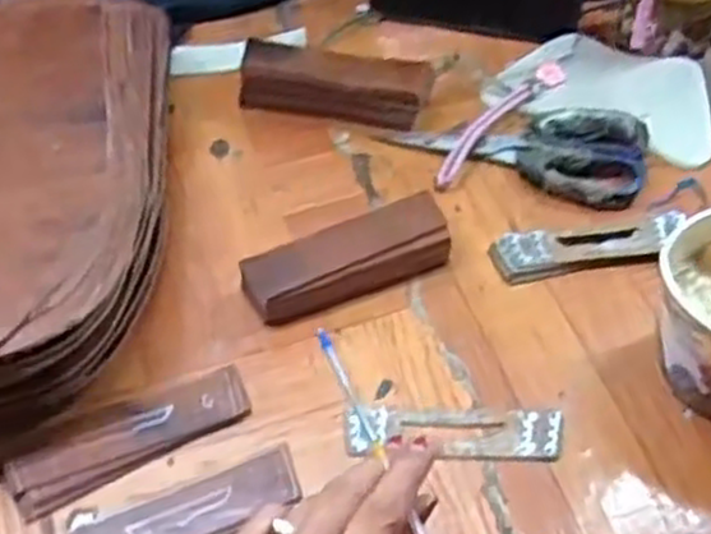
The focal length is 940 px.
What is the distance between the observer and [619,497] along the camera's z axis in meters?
0.457

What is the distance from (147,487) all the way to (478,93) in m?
0.368

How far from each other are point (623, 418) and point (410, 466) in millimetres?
160

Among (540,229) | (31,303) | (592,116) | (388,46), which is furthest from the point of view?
(388,46)

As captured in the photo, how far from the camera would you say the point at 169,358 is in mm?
524

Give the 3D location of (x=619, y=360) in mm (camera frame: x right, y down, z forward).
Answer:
(144, 51, 510)

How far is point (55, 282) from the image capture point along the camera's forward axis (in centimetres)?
47.5

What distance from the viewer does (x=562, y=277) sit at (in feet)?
1.815

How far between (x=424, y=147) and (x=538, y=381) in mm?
205

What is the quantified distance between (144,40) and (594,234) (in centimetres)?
31.8

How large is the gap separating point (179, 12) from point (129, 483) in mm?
410

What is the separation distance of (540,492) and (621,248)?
168 mm

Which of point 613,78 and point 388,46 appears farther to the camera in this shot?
point 388,46

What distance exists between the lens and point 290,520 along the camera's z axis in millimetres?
377

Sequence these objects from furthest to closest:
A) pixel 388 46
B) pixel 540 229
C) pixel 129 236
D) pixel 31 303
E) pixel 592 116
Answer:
pixel 388 46, pixel 592 116, pixel 540 229, pixel 129 236, pixel 31 303

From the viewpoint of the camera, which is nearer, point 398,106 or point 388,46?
point 398,106

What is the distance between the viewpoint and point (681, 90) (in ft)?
2.146

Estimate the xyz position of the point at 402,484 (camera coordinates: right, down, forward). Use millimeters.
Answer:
(19, 86, 371)

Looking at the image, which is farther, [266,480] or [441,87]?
[441,87]

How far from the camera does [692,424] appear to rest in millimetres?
482

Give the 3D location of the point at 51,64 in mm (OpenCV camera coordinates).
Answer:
(-189, -126, 596)

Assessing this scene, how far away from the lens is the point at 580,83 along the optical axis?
0.685 metres

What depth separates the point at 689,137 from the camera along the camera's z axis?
635mm
